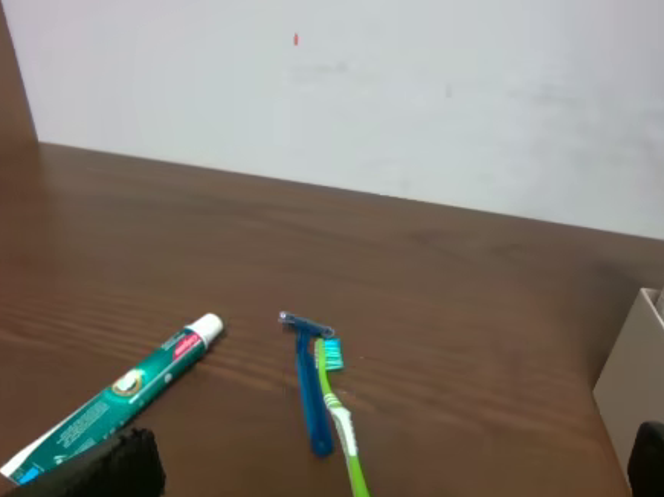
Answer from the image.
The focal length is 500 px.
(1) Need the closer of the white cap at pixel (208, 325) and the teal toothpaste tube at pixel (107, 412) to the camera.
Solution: The teal toothpaste tube sits closer.
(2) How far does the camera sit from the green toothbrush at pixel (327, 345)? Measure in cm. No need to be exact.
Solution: 36 cm from the camera.
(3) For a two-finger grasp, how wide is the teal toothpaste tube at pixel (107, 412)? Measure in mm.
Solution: That'd be about 24 mm.
